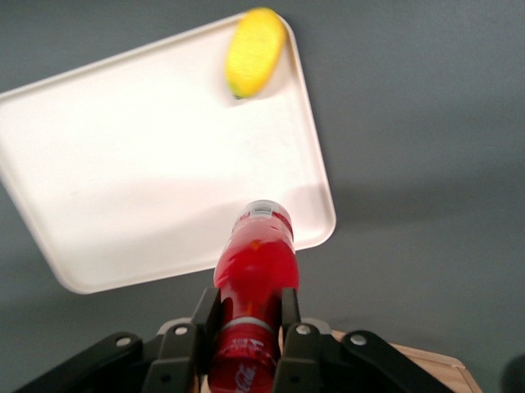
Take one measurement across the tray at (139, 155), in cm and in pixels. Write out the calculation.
True size ≈ 28.0 cm
Edge pixels: (134, 49), (185, 274)
Size in the image = √((185 − 134)² + (274 − 49)²) = 231 px
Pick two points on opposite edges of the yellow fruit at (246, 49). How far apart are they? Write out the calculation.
True size ≈ 4.8 cm
Edge pixels: (229, 42), (277, 64)
Size in the image = √((277 − 229)² + (64 − 42)²) = 53 px
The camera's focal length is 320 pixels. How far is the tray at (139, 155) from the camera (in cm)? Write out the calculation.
Distance = focal length × true size / size in the image = 320 × 28.0 / 231 = 38.8 cm
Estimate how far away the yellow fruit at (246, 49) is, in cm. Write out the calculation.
Distance = focal length × true size / size in the image = 320 × 4.8 / 53 = 29.0 cm
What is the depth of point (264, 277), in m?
0.17
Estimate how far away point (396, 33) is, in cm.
32.1
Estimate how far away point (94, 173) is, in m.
0.39
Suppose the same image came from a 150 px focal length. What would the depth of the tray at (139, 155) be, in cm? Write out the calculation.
Distance = focal length × true size / size in the image = 150 × 28.0 / 231 = 18.2 cm
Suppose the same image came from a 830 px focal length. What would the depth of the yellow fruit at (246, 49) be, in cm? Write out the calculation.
Distance = focal length × true size / size in the image = 830 × 4.8 / 53 = 75.2 cm
